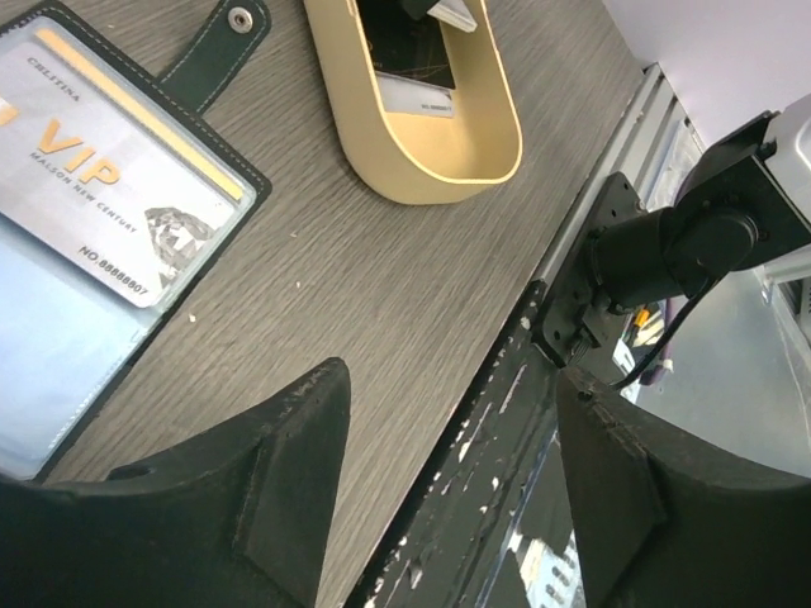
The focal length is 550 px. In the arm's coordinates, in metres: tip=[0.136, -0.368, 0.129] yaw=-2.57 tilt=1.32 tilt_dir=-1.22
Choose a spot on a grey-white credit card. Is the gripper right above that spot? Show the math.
Grey-white credit card: at (58, 145)
Going straight down, the gripper lands at: (272, 421)
Error right in the image ≈ -0.096 m
Error up in the image ≈ 0.082 m
Image right, in the arm's axes = (cos(yaw), sin(yaw)) = (cos(-2.57), sin(-2.57)) = (-0.841, -0.541)
Image up, in the arm's axes = (-sin(yaw), cos(yaw)) = (0.541, -0.841)
Move = error right × image right + error up × image up = -0.096 × (-0.841, -0.541) + 0.082 × (0.541, -0.841) = (0.125, -0.017) m
Goal = tip + move = (0.136, -0.368) + (0.125, -0.017) = (0.261, -0.385) m
Length of the move = √(0.125² + (-0.017)²) = 0.126 m
Lined up (within 0.02 m)? 0.126 ≥ 0.02, so no
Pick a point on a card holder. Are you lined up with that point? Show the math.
Card holder: at (91, 195)
Going straight down, the gripper lands at: (272, 421)
Error right in the image ≈ -0.083 m
Error up in the image ≈ 0.067 m
Image right, in the arm's axes = (cos(yaw), sin(yaw)) = (cos(-2.57), sin(-2.57)) = (-0.841, -0.541)
Image up, in the arm's axes = (-sin(yaw), cos(yaw)) = (0.541, -0.841)
Move = error right × image right + error up × image up = -0.083 × (-0.841, -0.541) + 0.067 × (0.541, -0.841) = (0.106, -0.011) m
Goal = tip + move = (0.136, -0.368) + (0.106, -0.011) = (0.242, -0.379) m
Length of the move = √(0.106² + (-0.011)²) = 0.107 m
Lined up (within 0.02 m)? 0.107 ≥ 0.02, so no
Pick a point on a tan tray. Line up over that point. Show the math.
Tan tray: at (473, 158)
Going straight down, the gripper lands at: (272, 421)
Error right in the image ≈ 0.104 m
Error up in the image ≈ 0.175 m
Image right, in the arm's axes = (cos(yaw), sin(yaw)) = (cos(-2.57), sin(-2.57)) = (-0.841, -0.541)
Image up, in the arm's axes = (-sin(yaw), cos(yaw)) = (0.541, -0.841)
Move = error right × image right + error up × image up = 0.104 × (-0.841, -0.541) + 0.175 × (0.541, -0.841) = (0.007, -0.203) m
Goal = tip + move = (0.136, -0.368) + (0.007, -0.203) = (0.143, -0.571) m
Length of the move = √(0.007² + (-0.203)²) = 0.203 m
Lined up before moving (within 0.02 m)? 0.203 ≥ 0.02, so no
